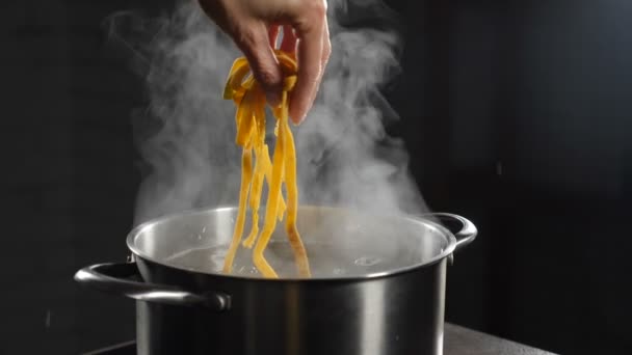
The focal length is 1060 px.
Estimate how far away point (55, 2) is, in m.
1.115
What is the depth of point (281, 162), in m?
0.843
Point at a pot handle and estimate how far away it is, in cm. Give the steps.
Location: (145, 290)
Edges: (78, 271), (228, 306)
Size in pixels = sqrt((228 - 78)^2 + (306 - 271)^2) = 154 px
True size ≈ 10.0 cm
Distance from the camera = focal length * true size / size in pixels = 1060 * 10.0 / 154 = 68.8 cm
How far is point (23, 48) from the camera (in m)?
1.090
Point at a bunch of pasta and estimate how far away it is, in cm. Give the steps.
Location: (265, 166)
Edges: (244, 58), (271, 276)
Size in pixels = sqrt((271 - 244)^2 + (276 - 58)^2) = 220 px
True size ≈ 17.7 cm
Distance from the camera = focal length * true size / size in pixels = 1060 * 17.7 / 220 = 85.3 cm
